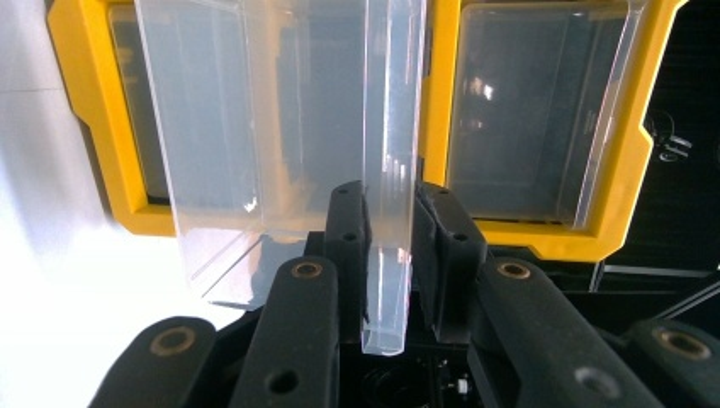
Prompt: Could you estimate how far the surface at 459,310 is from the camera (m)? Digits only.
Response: 0.082

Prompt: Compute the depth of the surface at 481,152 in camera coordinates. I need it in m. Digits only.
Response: 0.205

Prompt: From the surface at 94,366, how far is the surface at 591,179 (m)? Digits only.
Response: 0.320

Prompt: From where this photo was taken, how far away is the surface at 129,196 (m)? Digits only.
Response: 0.227

